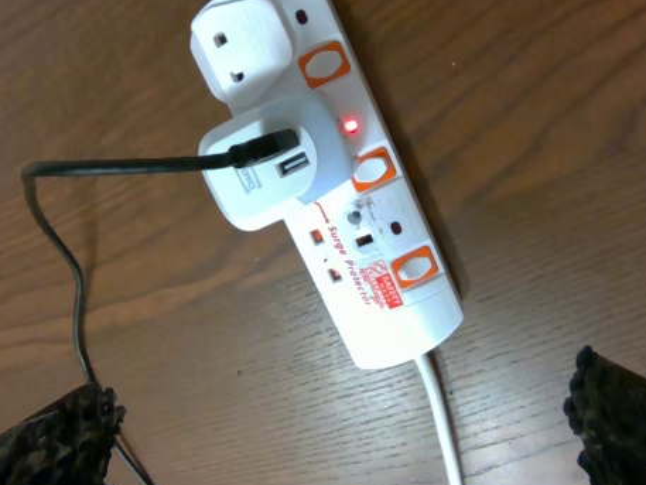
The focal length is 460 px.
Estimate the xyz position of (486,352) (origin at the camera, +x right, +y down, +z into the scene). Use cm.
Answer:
(9.4, 6.3, 26.3)

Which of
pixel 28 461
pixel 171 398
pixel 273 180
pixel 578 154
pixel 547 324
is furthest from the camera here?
pixel 171 398

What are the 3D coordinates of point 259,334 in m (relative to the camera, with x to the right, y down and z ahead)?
(-0.041, 0.059, 0.297)

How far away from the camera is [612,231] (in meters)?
0.228

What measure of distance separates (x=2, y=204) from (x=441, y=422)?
325 millimetres

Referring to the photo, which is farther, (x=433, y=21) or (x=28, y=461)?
(x=433, y=21)

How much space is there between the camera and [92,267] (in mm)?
314

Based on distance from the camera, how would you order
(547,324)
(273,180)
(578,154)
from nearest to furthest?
(273,180)
(578,154)
(547,324)

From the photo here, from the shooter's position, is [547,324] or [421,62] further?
[547,324]

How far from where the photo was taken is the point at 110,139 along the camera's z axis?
281mm

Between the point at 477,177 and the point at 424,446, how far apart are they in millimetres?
173

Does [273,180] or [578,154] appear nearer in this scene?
[273,180]

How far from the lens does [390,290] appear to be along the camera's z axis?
0.238m

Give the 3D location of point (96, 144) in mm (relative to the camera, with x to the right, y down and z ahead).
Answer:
(-141, -61, 284)

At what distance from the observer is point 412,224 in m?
0.230

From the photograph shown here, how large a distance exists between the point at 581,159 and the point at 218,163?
176 mm

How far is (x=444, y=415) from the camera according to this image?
0.886 feet

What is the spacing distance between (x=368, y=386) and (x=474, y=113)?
0.567 ft

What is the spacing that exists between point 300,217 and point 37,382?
275 millimetres

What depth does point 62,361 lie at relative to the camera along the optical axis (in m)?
0.347

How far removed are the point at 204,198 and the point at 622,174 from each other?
225 millimetres

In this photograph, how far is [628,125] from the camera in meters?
0.214

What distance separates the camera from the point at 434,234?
249mm
